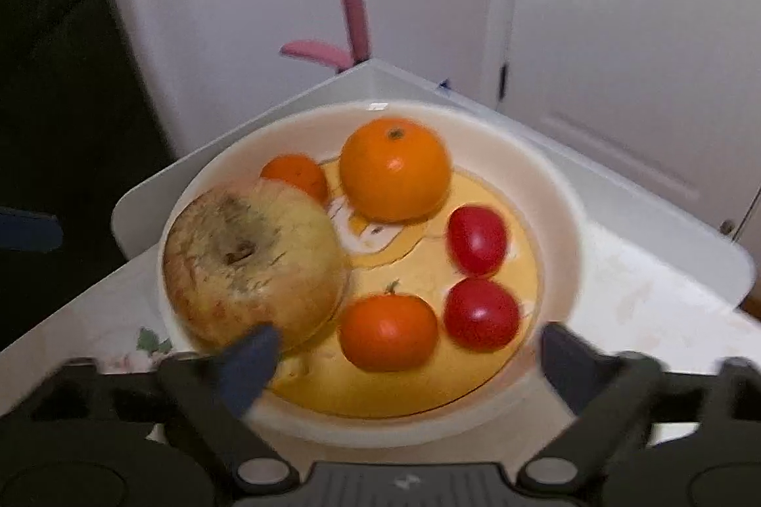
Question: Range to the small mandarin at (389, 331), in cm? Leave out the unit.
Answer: 18.0

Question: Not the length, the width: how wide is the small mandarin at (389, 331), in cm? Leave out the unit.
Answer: 4.0

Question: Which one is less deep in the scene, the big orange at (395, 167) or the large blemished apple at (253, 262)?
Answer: large blemished apple

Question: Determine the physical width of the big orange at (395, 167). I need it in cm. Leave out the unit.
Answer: 5.7

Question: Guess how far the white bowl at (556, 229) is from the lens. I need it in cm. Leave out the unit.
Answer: 23.1

